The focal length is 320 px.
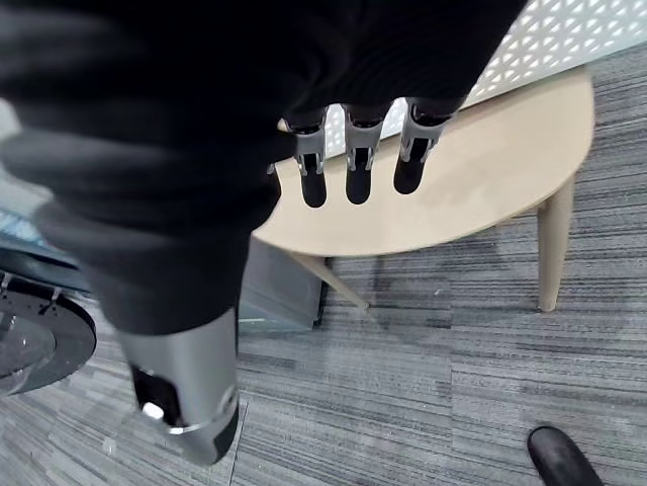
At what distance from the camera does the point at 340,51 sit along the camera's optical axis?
2.50 inches

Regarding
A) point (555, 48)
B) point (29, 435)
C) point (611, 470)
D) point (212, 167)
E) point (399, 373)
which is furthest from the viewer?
point (29, 435)

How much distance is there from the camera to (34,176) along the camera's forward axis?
50mm

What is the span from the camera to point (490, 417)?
0.540 m

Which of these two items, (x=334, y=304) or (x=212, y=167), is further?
(x=334, y=304)

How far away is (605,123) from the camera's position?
58.8 centimetres

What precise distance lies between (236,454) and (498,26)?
2.934 ft

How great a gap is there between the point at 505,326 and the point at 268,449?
564mm

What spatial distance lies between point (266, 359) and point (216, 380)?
774 mm

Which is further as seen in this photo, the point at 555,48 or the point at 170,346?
the point at 555,48

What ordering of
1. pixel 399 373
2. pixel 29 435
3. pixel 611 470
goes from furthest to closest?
pixel 29 435, pixel 399 373, pixel 611 470

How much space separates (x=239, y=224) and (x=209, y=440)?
0.194ft

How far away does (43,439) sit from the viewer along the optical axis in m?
1.181

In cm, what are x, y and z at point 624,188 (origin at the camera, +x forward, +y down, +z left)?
(54.3, -11.9, -54.1)

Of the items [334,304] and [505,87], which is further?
[334,304]

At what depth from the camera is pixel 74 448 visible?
107.2 cm

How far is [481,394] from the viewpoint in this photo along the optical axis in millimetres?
556

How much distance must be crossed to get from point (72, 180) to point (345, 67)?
2.32 inches

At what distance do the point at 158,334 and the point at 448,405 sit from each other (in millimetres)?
633

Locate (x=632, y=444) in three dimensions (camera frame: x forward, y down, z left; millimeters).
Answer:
(448, 268, -466)

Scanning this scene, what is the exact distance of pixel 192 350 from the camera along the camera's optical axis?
0.225 feet

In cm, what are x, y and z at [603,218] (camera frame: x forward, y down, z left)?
(54.6, -6.8, -50.4)

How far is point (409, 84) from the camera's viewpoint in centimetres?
8.5
